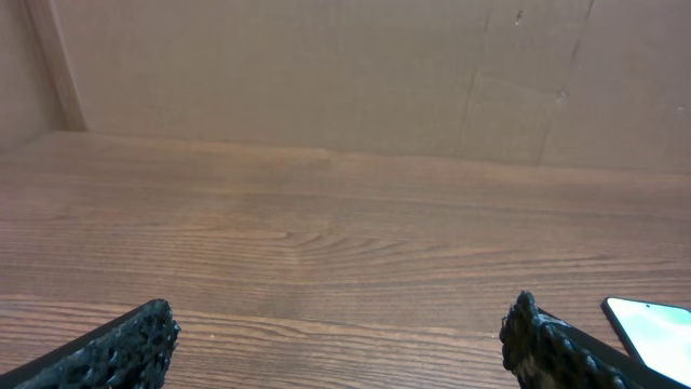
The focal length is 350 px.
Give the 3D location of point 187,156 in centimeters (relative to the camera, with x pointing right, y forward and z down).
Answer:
(-26.3, 57.7, -6.4)

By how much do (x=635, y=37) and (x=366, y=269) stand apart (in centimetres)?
53.9

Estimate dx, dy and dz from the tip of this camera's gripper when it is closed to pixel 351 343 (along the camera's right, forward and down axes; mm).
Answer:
(5, 189, 86)

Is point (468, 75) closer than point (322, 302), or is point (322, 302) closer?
point (322, 302)

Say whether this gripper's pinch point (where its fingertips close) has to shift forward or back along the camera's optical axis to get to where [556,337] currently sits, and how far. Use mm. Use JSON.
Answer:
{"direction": "back", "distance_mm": 17}

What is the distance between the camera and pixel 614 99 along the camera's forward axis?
563 millimetres

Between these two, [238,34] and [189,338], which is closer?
[189,338]

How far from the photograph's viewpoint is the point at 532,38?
52.7cm

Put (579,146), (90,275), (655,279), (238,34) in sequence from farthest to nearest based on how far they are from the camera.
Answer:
(579,146), (238,34), (655,279), (90,275)

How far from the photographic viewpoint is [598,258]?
0.393 metres

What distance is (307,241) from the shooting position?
396 millimetres

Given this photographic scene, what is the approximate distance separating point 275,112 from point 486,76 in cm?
35.3

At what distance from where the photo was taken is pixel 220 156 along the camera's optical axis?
0.583m

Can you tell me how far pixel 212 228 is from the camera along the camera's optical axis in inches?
16.08

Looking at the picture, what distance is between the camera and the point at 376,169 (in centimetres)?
56.5

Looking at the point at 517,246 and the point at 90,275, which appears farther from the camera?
the point at 517,246

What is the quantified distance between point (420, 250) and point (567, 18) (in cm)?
42.0

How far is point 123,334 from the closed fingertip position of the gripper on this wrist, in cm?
5.1

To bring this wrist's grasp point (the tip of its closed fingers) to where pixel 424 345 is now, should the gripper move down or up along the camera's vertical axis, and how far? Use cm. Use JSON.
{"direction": "down", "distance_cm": 8.9}

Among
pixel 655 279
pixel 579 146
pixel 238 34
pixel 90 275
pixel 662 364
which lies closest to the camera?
pixel 662 364

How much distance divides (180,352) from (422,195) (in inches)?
13.80

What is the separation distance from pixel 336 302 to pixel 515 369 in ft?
0.778

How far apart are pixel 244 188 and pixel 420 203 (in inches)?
9.65

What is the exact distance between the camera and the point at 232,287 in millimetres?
329

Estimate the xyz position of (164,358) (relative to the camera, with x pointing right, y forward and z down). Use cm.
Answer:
(-4.8, 9.1, 4.3)

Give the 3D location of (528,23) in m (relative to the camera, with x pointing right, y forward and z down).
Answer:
(0.271, 0.518, -0.256)

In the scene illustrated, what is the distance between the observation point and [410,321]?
305 millimetres
